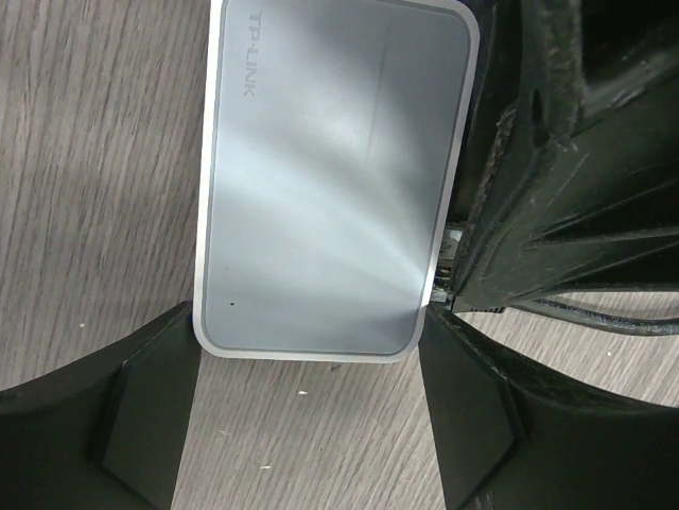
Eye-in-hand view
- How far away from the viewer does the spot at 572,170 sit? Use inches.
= 3.3
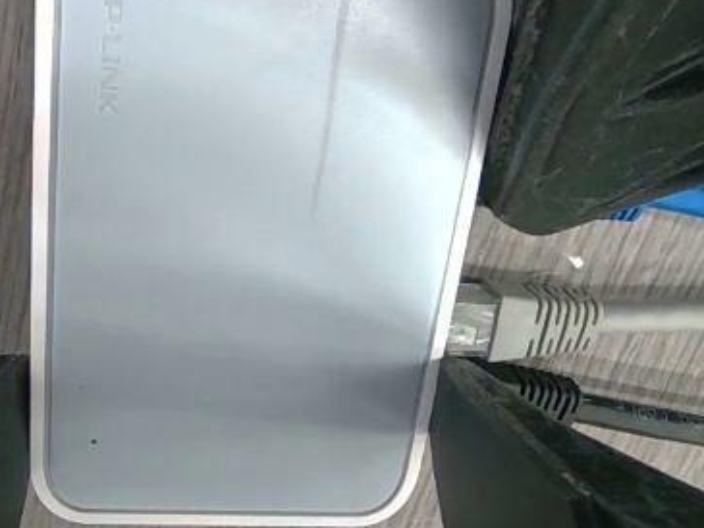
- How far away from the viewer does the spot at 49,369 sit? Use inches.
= 5.1
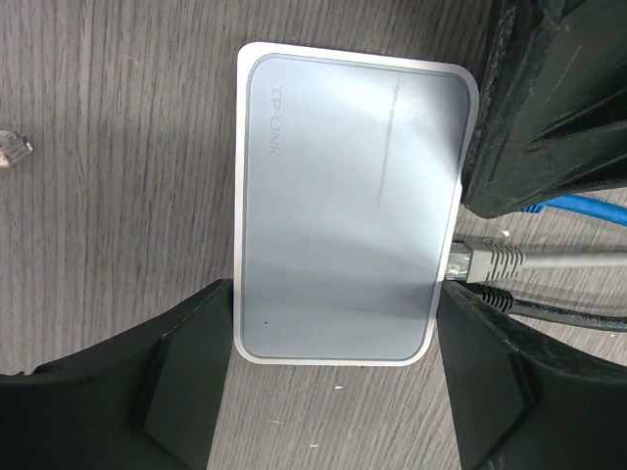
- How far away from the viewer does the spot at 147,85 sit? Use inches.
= 5.3
